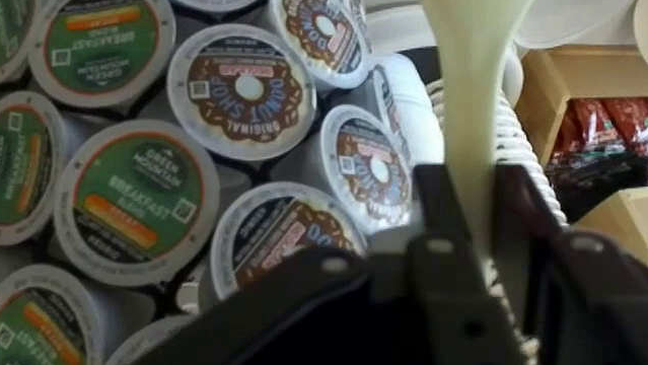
Estimate the camera's range to pixel (343, 62). Report lengths in cm. approximately 27.6 centimeters
Estimate the camera's range to pixel (290, 99). Report lengths in cm. approximately 24.8 centimeters
Estimate the camera's range to pixel (335, 72). Report lengths in cm. approximately 27.2 centimeters
Estimate the camera's range to pixel (571, 216). Report lengths in cm. approximately 61.6 centimeters
Estimate the camera's range to pixel (530, 195). Report lengths in cm. approximately 15.0 centimeters
Estimate the camera's range to pixel (17, 206). Report lengths in cm. approximately 24.0 centimeters
Quick one: depth of pixel (76, 238) (cm)? approximately 22.3 centimeters
